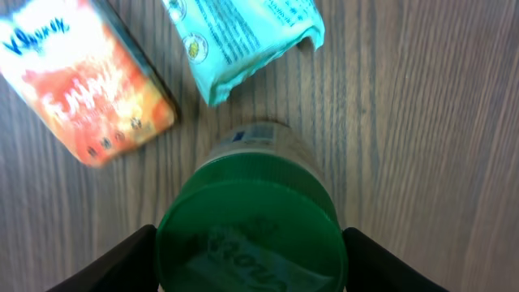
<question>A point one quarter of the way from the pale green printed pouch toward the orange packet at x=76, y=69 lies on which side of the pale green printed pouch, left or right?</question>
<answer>Left.</answer>
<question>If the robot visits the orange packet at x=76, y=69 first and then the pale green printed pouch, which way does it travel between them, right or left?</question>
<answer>Right.</answer>
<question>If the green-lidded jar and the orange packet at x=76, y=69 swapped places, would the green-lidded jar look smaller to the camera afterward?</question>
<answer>Yes.</answer>
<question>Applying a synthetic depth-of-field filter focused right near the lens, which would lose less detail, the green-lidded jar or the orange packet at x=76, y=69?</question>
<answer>The green-lidded jar.</answer>
